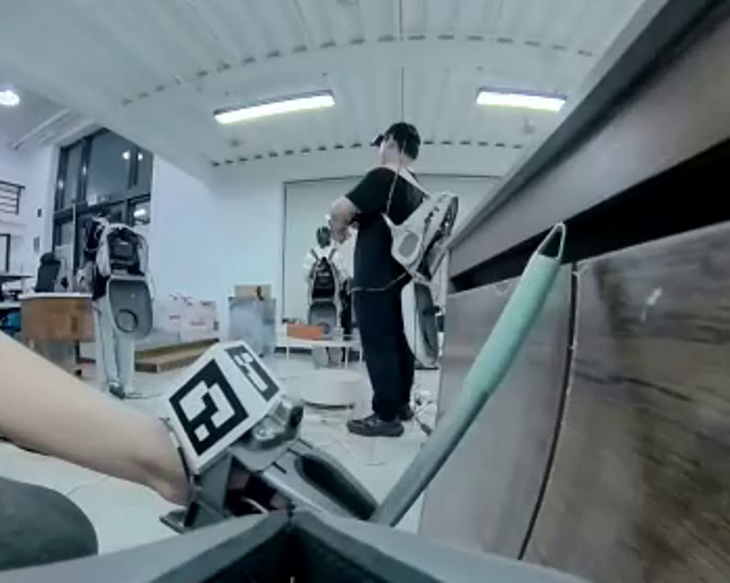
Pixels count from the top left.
(1) Checking: how far is pixel [574, 285] from my camera right now? Reply in plain English.
Solution: Pixel [574, 285] has a depth from the camera of 0.21 m.
(2) Checking: how far is pixel [67, 143] from my camera right now? Reply in plain English.
Solution: Pixel [67, 143] has a depth from the camera of 5.63 m.
(3) Checking: how far is pixel [275, 272] from my camera right now? Reply in plain English.
Solution: Pixel [275, 272] has a depth from the camera of 4.68 m.
(4) Checking: how far is pixel [521, 502] from my camera right now? Reply in plain English.
Solution: Pixel [521, 502] has a depth from the camera of 0.22 m.
(5) Checking: how far is pixel [302, 354] from my camera right now? Reply in plain English.
Solution: Pixel [302, 354] has a depth from the camera of 4.59 m.
(6) Checking: how far is pixel [139, 141] from my camera right now? Reply in plain English.
Solution: Pixel [139, 141] has a depth from the camera of 3.13 m.
